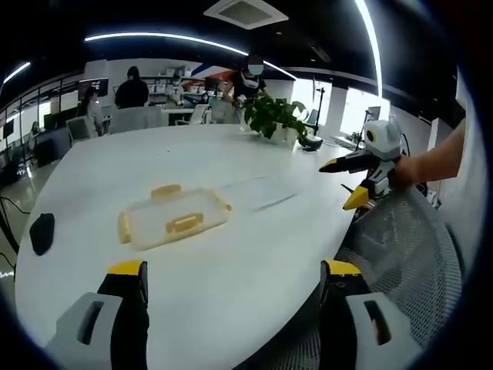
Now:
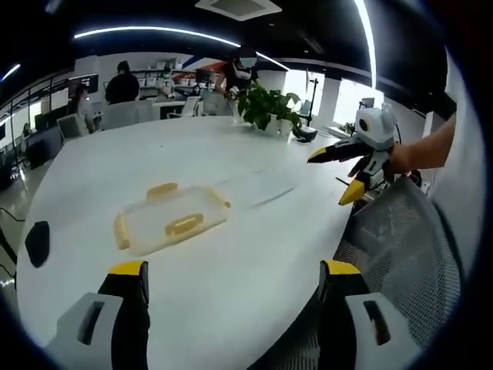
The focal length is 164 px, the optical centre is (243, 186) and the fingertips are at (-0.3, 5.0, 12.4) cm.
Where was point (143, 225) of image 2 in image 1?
[145, 222]
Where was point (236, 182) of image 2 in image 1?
[238, 186]
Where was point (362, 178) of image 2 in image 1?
[366, 185]
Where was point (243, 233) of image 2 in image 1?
[242, 234]
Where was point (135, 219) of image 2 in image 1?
[138, 216]
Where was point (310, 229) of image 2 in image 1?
[310, 233]
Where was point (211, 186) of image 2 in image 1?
[214, 189]
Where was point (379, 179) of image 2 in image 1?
[384, 187]
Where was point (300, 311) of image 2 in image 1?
[296, 311]
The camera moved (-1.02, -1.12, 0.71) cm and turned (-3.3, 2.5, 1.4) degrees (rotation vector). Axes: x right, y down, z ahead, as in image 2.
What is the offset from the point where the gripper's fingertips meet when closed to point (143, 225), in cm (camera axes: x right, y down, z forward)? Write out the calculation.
Same point in image 1: (145, 222)
Lens distortion: too large to triangulate
Estimated depth ≈ 22.7 cm
Right of the camera ≈ -16.4 cm
Down from the camera ≈ 6.3 cm
Offset = (right, down, depth) - fingertips = (-16.4, 6.3, 22.7) - (-0.3, 5.0, 12.4) = (-16.1, 1.3, 10.3) cm
If I closed now, would that point be between the fingertips? no
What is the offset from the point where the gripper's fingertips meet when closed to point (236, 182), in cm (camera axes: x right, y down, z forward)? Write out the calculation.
Same point in image 1: (238, 186)
Lens distortion: small
With the camera's turn undone = (238, 186) rotated by (3.3, -2.5, -1.4) degrees = (231, 177)
Disparity in x = 231 - 236 = -5 px, too small to triangulate
Estimated depth ≈ 37.8 cm
Right of the camera = (x - centre x) * depth / focal length = (236 - 243) * 37.8 / 164 = -1.6 cm
Down from the camera = (y - centre y) * depth / focal length = (182 - 186) * 37.8 / 164 = -0.9 cm
Offset = (right, down, depth) - fingertips = (-1.6, -0.9, 37.8) - (-0.3, 5.0, 12.4) = (-1.3, -5.9, 25.4) cm
If I closed now, would that point be between the fingertips? no
